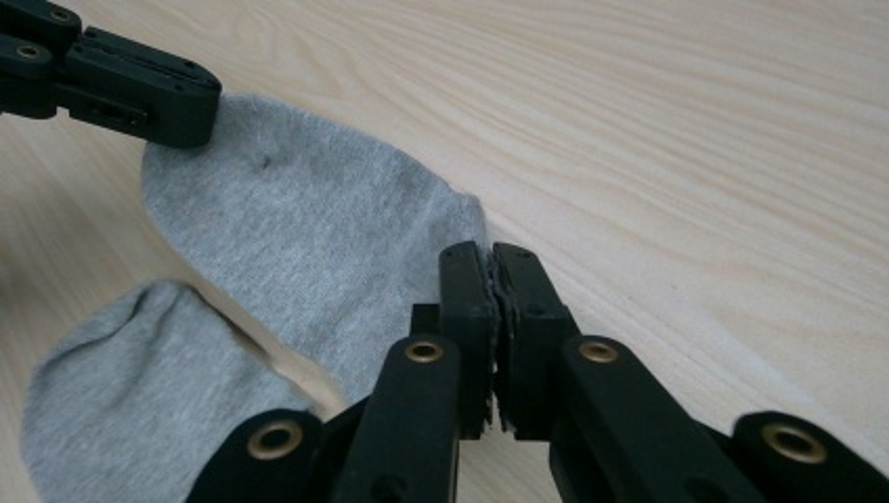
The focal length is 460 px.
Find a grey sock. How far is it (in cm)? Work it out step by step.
Pixel: (307, 216)
Edge pixels: (235, 300), (363, 134)
Size in the image = sqrt((363 - 235)**2 + (300 - 134)**2) = 210 px
Physical size ~ 8.0 cm
Depth = focal length * physical size / size in the image = 460 * 8.0 / 210 = 17.5 cm
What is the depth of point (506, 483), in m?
0.139
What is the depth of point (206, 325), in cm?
18.1
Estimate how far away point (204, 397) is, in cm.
16.6
